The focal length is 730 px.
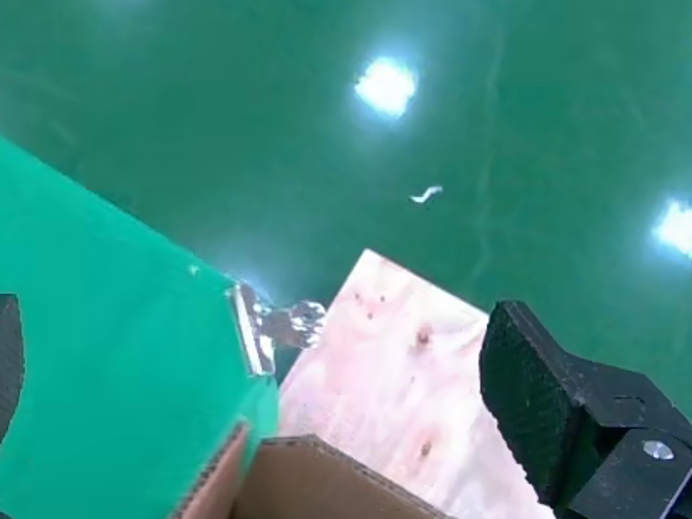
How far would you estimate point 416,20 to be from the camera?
0.743 meters

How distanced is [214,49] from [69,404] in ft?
1.205

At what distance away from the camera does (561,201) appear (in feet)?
2.182

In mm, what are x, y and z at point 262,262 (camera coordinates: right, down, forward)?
(-69, 3, 595)

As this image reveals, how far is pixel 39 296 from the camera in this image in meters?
0.539

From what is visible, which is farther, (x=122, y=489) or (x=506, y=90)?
(x=506, y=90)

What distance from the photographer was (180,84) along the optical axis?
2.178 ft

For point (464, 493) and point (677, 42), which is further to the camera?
point (677, 42)

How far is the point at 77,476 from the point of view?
1.571ft

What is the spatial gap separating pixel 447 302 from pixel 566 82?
0.270 m

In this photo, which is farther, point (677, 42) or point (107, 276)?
point (677, 42)

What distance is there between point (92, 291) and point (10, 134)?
0.179m

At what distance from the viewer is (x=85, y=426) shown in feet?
1.630

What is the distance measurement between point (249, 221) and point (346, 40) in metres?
0.224

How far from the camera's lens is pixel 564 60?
0.745m

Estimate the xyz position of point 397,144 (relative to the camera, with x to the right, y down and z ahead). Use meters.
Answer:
(0.043, -0.102, 0.668)

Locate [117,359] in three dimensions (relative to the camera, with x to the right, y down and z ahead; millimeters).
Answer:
(-171, 75, 524)

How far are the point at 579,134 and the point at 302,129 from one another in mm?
249

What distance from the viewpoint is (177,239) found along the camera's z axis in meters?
0.592

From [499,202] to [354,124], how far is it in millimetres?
144

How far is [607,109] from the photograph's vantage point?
722 mm
